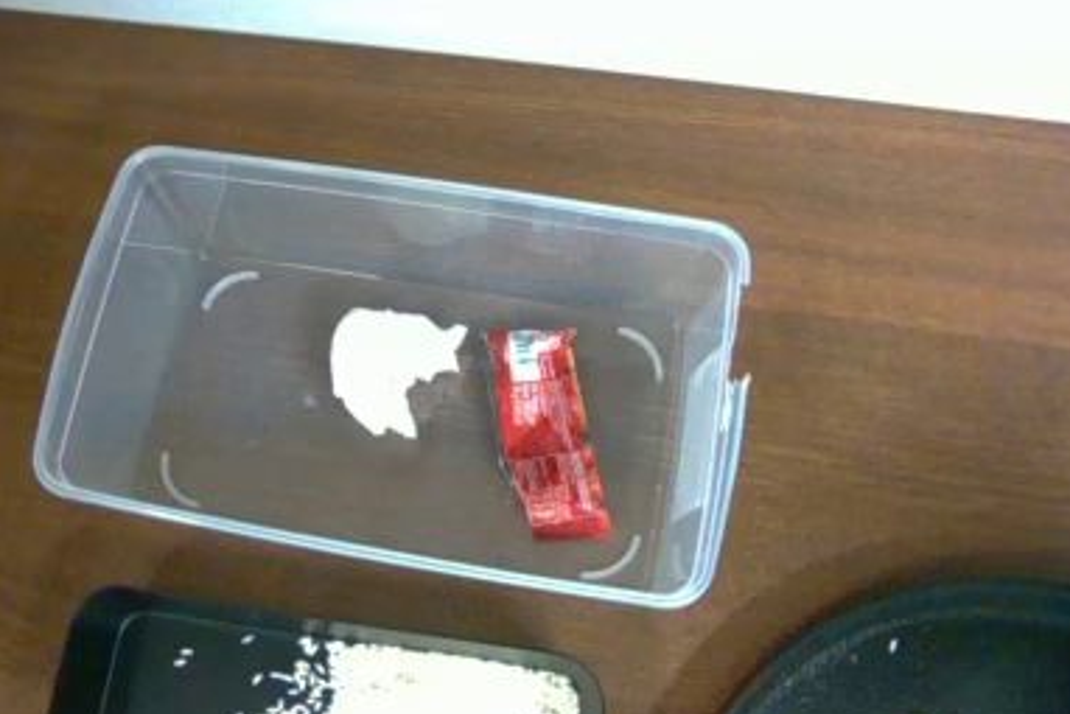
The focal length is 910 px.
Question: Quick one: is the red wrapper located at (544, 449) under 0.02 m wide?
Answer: No.

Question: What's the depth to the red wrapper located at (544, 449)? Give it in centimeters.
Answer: The red wrapper located at (544, 449) appears at a camera distance of 49.8 cm.

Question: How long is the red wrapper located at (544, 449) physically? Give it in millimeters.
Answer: Judging from the image, the red wrapper located at (544, 449) is about 118 mm long.

